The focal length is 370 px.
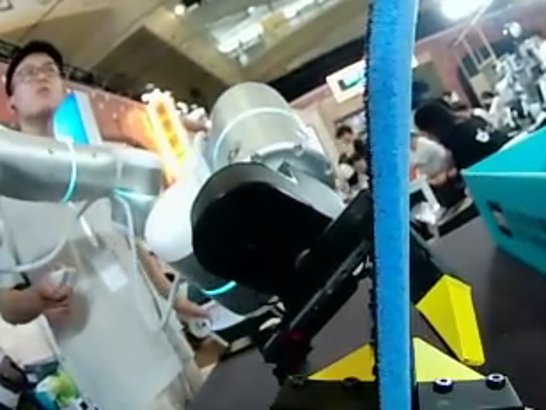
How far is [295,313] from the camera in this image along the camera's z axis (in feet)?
0.77

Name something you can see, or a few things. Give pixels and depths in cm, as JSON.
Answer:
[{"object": "insole", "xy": [397, 123], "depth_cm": 5.6}]

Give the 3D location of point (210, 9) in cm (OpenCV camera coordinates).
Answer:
(-134.3, -333.9, 595.3)

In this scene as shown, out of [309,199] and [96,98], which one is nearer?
[309,199]

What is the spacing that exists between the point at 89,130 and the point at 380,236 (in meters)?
1.58

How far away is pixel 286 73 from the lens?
708.2cm

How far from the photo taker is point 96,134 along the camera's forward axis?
4.725 feet

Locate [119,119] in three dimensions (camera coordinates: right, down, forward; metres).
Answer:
(-2.141, -1.086, 4.675)

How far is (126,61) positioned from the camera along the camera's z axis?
5875 millimetres

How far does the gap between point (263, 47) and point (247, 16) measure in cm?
75.2

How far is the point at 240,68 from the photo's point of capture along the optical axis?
704.6 centimetres

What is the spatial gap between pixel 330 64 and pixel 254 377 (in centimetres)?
691.0

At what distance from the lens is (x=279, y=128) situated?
1.030 feet

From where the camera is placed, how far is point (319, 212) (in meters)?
0.22

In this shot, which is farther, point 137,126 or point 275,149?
point 137,126

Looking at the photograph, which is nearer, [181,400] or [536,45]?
[181,400]

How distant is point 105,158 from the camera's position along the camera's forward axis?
636mm

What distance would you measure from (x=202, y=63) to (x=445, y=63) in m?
4.43
